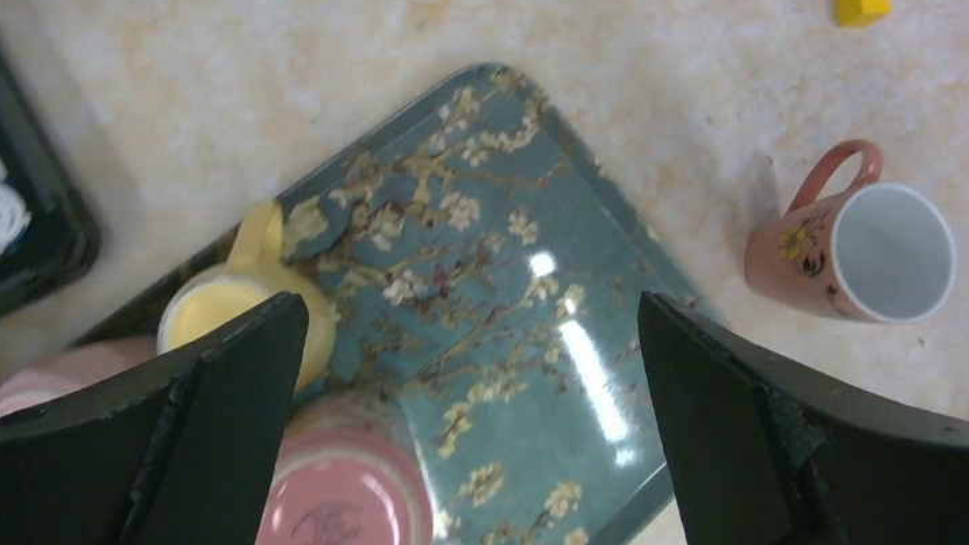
Query: Does moving the mug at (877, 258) to the image centre require decreasing its x-coordinate?
Result: yes
Query: Starting at the middle of the photo, does the path to the mug head towards or away from the left border?
Result: away from
